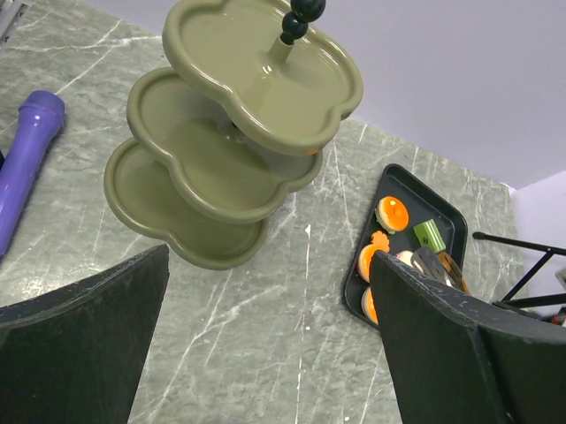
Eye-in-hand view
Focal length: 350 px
Q: Seen from the camera, does reaching the purple cylinder at (42,110) from its right put the hand between the orange pastry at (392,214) and the purple cylinder at (42,110)?
A: yes
Q: In photo terms, if a rope tied to the purple cylinder at (42,110) is pulled leftwards, does the purple cylinder at (42,110) move away from the centre or toward the centre?
A: away from the centre
Q: If you rotated this photo by 180 degrees, would the orange pastry be the higher of the two, compared with the purple cylinder at (42,110)?
A: yes
Q: At a constant speed, which of the orange pastry or the purple cylinder at (42,110) would the camera reach sooner if heading straight for it?
A: the purple cylinder
Q: If a marble started at the black tray at (425,205) and rolled straight toward the right edge of the photo, would it cross the photo's centre line?
A: no
